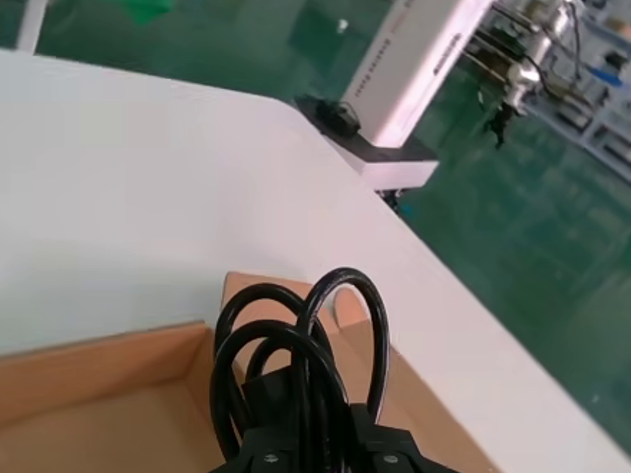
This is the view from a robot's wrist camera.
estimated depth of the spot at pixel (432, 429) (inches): 18.3
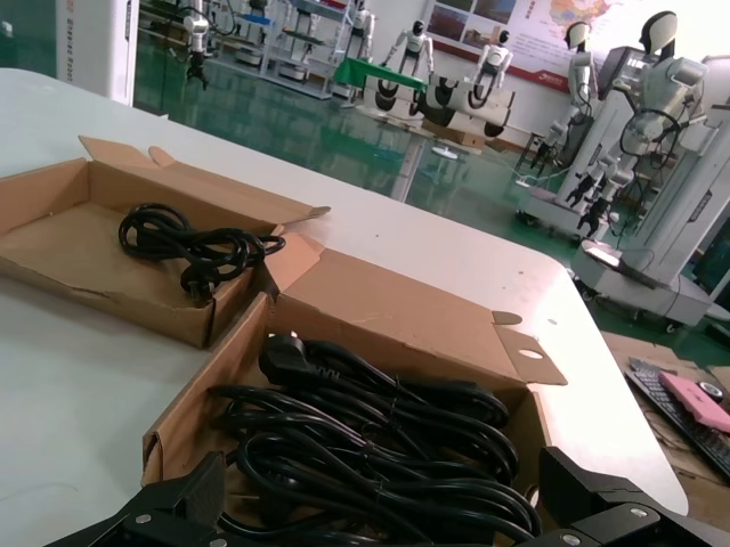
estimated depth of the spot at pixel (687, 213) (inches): 74.3
